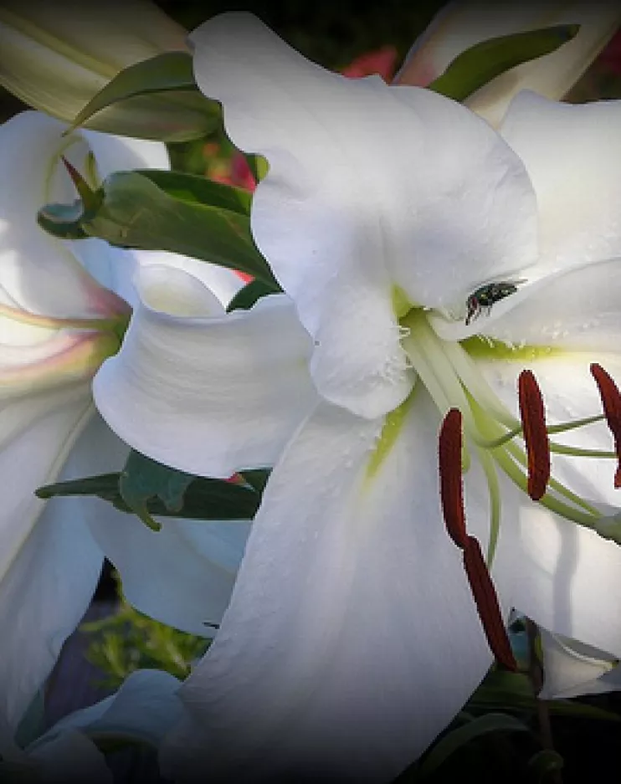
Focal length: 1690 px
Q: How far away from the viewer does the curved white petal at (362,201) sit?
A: The camera is 0.214 m from the curved white petal at (362,201).
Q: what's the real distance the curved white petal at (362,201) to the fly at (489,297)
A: About 0.031 m, straight-line.
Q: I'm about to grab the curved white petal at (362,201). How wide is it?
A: Best guess: 0.045 m.
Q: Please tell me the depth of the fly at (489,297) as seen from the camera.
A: The fly at (489,297) sits about 0.237 m away.
